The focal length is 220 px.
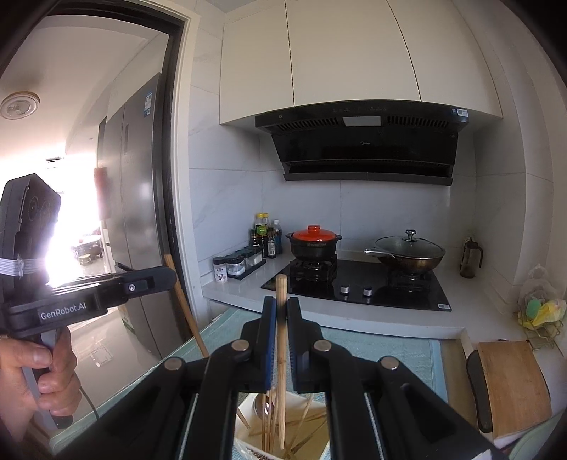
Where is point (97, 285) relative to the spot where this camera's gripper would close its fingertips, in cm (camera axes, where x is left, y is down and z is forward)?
(15.6, -0.2, 0.4)

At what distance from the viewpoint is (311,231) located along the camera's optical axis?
933 mm

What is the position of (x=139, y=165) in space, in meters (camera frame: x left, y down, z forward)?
(0.688, -0.388, 0.848)

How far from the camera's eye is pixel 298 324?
0.306ft

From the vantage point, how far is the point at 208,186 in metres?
0.887

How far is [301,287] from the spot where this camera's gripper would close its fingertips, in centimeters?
74.4

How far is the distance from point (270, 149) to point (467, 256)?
123.9 centimetres

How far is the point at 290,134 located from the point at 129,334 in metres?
2.189

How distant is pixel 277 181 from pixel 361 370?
124.8 centimetres

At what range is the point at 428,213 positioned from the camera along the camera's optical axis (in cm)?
92.3

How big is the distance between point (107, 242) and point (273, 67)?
2361 mm

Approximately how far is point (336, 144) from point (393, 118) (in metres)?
0.302

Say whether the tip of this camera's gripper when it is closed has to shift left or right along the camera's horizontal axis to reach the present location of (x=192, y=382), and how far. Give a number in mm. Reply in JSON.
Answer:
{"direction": "left", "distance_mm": 34}

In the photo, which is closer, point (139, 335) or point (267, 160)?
point (267, 160)

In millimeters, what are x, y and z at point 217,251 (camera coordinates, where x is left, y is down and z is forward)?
(291, 28, 975)

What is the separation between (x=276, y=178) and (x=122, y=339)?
201.2cm

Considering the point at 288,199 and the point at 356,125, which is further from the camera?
the point at 288,199

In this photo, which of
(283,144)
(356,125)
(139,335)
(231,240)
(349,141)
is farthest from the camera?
(139,335)

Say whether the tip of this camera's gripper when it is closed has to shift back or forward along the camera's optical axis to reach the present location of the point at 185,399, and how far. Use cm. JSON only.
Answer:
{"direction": "back", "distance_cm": 6.8}

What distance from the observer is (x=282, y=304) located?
0.121 metres

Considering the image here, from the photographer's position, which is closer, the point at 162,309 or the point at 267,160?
the point at 162,309

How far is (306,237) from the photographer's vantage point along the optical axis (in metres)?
0.913

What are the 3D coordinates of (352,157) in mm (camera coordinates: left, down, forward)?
(-333, -403, 909)

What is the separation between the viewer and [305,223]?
4.054ft

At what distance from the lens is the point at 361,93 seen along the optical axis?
60.9cm

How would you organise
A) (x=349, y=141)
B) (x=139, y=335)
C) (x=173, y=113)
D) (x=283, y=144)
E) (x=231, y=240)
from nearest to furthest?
(x=173, y=113) < (x=349, y=141) < (x=283, y=144) < (x=231, y=240) < (x=139, y=335)

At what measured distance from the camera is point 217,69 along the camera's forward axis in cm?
78.1
